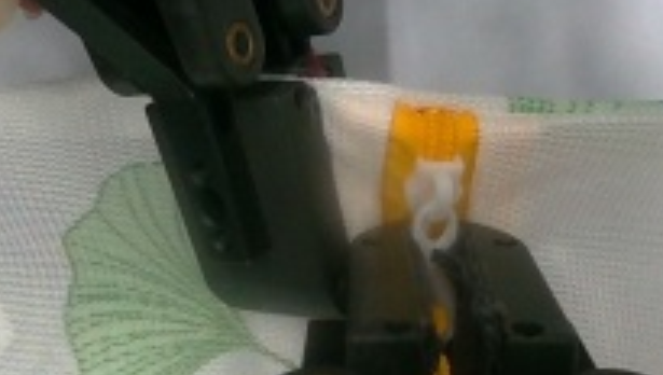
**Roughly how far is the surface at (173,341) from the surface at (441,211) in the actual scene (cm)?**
5.8 centimetres.

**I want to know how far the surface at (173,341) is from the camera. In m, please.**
0.127 metres.

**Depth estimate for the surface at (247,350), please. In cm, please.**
12.3 centimetres.

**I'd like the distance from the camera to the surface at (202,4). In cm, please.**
8.8 centimetres.

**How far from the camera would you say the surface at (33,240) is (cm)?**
13.8 centimetres.

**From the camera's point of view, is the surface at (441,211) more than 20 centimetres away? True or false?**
False.

